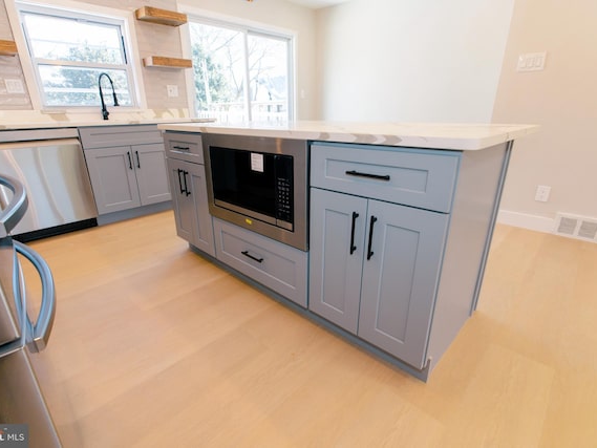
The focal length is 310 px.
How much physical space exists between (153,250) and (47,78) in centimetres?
190

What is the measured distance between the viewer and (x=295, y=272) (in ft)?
4.99

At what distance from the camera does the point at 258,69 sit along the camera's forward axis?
4.32 meters

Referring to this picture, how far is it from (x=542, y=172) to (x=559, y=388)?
206cm

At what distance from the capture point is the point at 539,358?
4.49 ft

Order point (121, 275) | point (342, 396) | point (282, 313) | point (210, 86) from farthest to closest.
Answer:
point (210, 86), point (121, 275), point (282, 313), point (342, 396)

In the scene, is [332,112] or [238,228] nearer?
[238,228]

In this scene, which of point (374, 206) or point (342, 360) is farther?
point (342, 360)

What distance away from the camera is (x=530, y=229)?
2.79 m

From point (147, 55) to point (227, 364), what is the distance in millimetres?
3211

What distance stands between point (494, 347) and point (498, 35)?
9.80 feet

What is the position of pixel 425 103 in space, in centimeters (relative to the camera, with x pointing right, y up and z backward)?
(149, 142, -368)

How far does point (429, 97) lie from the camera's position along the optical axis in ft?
11.9

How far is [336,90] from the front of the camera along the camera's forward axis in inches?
185

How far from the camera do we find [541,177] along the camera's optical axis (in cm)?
266

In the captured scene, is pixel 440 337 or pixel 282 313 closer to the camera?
pixel 440 337

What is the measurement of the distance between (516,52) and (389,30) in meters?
1.73

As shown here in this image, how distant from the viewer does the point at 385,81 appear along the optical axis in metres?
4.04

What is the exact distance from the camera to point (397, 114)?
403 centimetres

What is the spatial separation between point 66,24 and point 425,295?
12.0ft

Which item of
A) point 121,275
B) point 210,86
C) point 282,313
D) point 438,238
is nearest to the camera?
point 438,238

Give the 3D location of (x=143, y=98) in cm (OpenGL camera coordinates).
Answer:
(-163, 132, -322)

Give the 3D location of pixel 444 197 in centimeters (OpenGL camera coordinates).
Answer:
(44, 8, -95)
